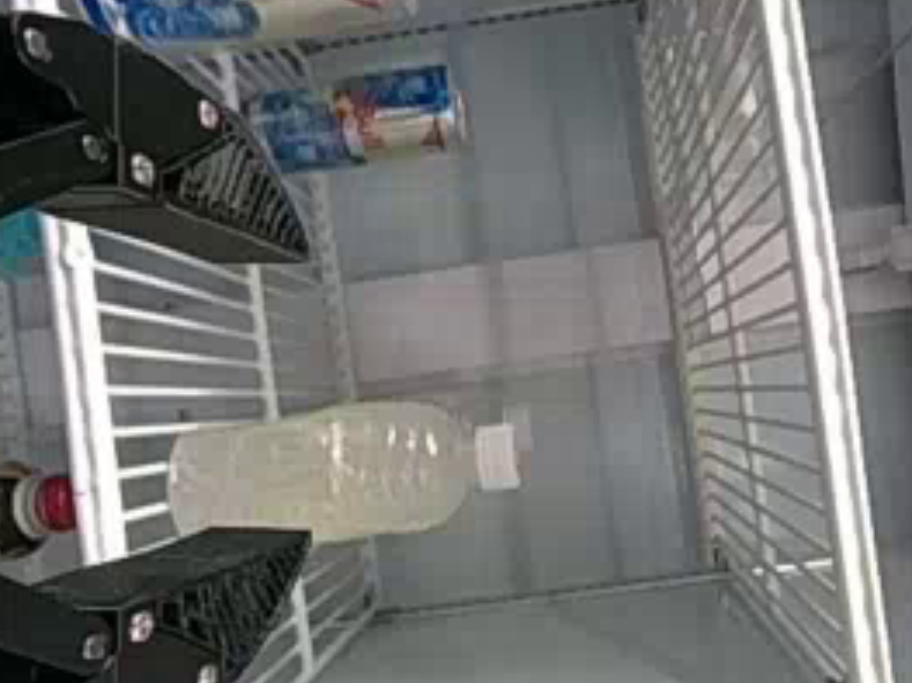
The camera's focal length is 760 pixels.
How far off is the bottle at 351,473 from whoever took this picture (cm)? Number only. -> 33
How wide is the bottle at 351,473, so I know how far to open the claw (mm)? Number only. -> 58
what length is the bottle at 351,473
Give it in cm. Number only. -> 15
